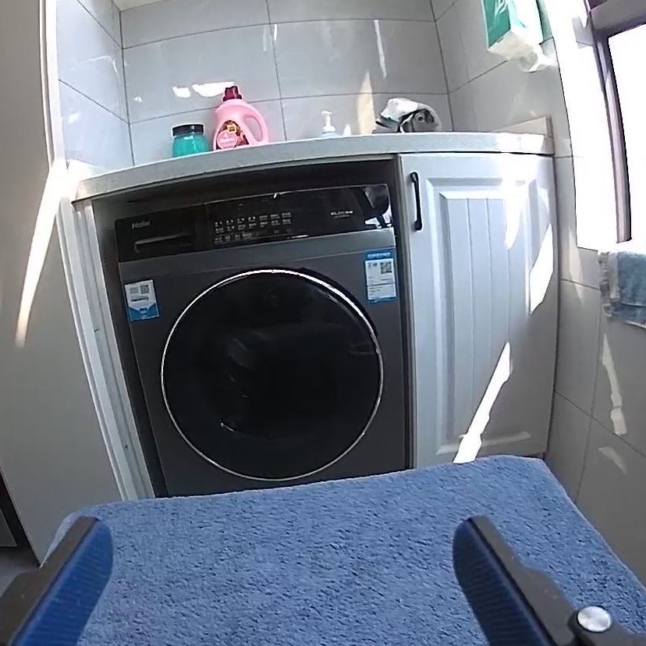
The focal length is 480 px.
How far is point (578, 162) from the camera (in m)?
0.852
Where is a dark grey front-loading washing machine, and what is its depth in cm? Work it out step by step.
Location: (261, 307)
Endpoints: (134, 356), (402, 324)
Size in the image = sqrt((402 - 134)^2 + (356 - 324)^2) = 270 px
True size: about 59.2 cm
Depth = focal length * true size / size in the image = 480 * 59.2 / 270 = 105.2 cm
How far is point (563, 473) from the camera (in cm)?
110.8
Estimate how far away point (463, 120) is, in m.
1.354
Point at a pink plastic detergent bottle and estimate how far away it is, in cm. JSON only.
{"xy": [240, 124], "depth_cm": 133.6}
